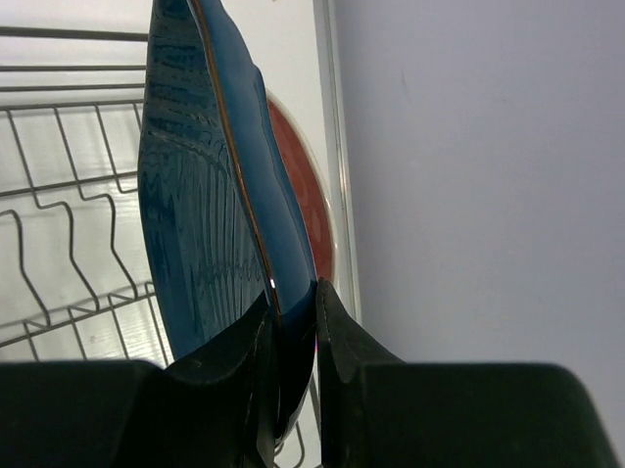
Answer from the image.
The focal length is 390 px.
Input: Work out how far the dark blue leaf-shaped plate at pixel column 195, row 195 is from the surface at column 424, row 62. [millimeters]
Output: 370 mm
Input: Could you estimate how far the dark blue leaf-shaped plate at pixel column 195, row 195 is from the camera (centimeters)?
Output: Maybe 17.2 cm.
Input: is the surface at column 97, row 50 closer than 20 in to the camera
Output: yes
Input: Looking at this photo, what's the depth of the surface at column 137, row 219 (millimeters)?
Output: 359 mm from the camera.
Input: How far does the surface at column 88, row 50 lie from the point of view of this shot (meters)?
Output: Approximately 0.332 m.
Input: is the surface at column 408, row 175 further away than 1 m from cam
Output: no
